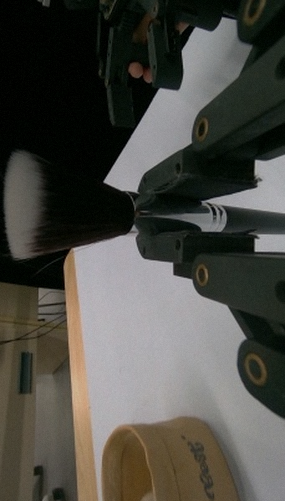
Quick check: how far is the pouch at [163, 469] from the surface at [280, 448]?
around 8.3 cm
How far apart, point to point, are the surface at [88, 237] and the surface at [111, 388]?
around 34.6 cm
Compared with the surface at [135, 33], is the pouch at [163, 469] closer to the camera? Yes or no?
yes
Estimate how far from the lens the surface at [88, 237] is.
around 7.9 cm
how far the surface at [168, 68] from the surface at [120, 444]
around 29.6 cm
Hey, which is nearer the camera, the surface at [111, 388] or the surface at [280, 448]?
the surface at [280, 448]
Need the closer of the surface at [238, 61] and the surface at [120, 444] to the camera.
the surface at [120, 444]
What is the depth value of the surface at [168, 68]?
around 19.2 cm
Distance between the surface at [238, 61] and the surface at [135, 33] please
around 15.3 cm
